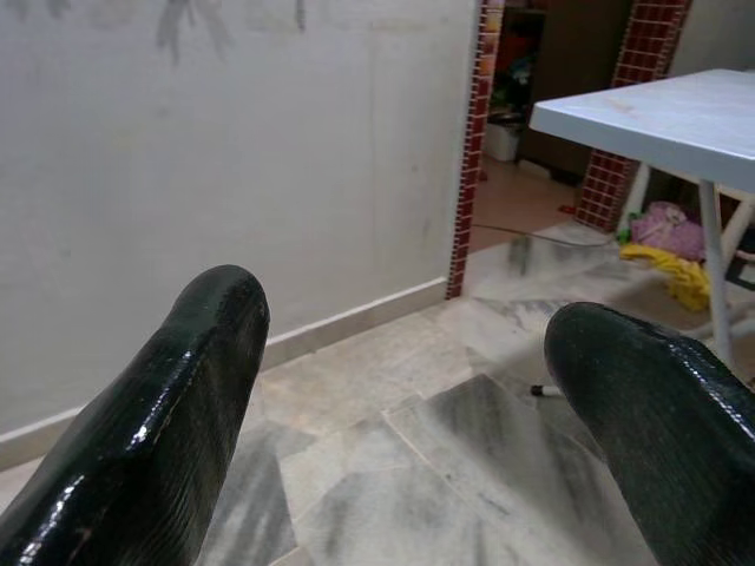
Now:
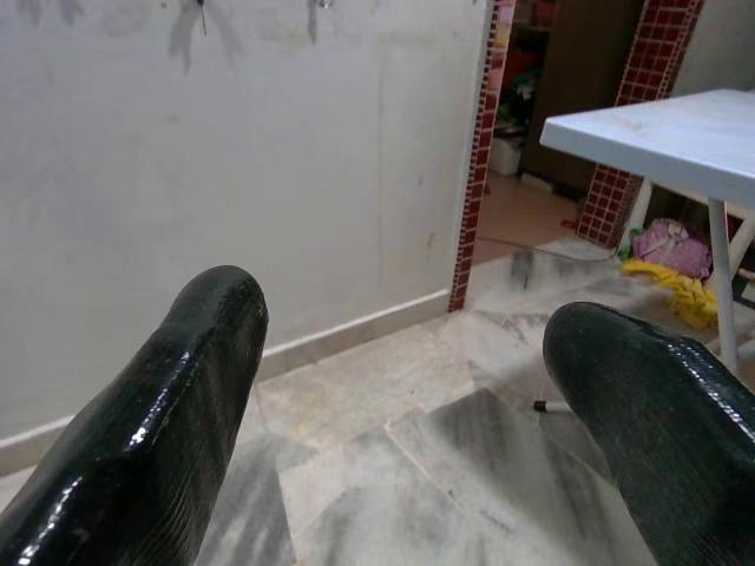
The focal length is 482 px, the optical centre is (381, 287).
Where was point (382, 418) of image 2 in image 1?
[381, 405]
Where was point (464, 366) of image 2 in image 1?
[462, 352]
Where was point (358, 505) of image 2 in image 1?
[357, 490]
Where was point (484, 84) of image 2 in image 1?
[476, 69]
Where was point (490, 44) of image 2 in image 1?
[481, 29]
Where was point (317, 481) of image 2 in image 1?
[317, 468]
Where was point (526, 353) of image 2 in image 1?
[524, 338]
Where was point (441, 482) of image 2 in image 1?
[439, 467]
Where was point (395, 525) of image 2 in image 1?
[394, 509]
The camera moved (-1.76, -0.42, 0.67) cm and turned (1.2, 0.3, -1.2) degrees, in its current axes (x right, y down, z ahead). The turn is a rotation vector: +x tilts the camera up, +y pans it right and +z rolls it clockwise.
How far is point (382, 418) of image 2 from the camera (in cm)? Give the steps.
Same point in image 1: (381, 405)
Lens distortion: small
Corrected for the turn = (381, 405) rotated by (-1.2, -0.3, 1.2) degrees = (376, 416)
Parallax in x = 376 - 382 = -6 px, too small to triangulate
Estimated depth: about 121.9 cm
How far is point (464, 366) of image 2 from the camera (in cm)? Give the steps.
Same point in image 1: (462, 352)
Lens distortion: small
Corrected for the turn = (462, 352) rotated by (-1.2, -0.3, 1.2) degrees = (458, 364)
Parallax in x = 458 - 464 = -6 px, too small to triangulate
Estimated depth: about 140.9 cm
